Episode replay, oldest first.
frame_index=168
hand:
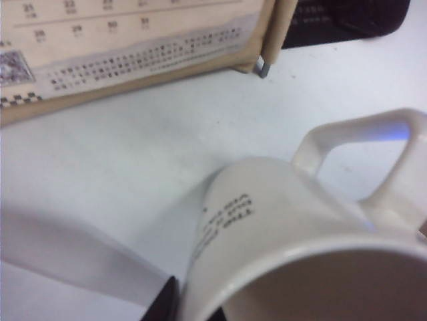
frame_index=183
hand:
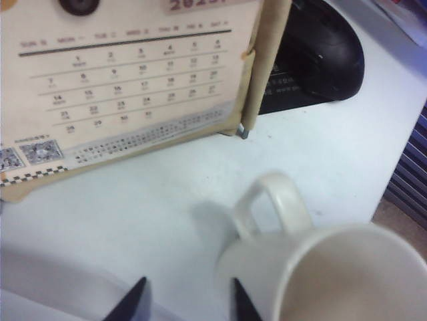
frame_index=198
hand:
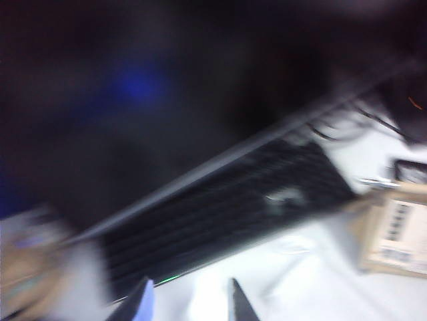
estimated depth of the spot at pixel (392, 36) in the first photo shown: 244 millimetres
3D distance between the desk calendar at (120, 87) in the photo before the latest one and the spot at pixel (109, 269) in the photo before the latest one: 125 millimetres
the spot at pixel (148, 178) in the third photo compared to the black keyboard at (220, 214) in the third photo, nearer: The spot at pixel (148, 178) in the third photo
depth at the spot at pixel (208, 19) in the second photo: 146 millimetres
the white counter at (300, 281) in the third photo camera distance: 465 millimetres
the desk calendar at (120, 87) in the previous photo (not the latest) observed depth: 157 millimetres
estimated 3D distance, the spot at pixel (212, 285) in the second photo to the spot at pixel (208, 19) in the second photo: 176 millimetres
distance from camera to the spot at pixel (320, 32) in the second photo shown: 261 millimetres
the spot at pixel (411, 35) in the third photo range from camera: 500 millimetres
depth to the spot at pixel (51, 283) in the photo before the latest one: 198 millimetres
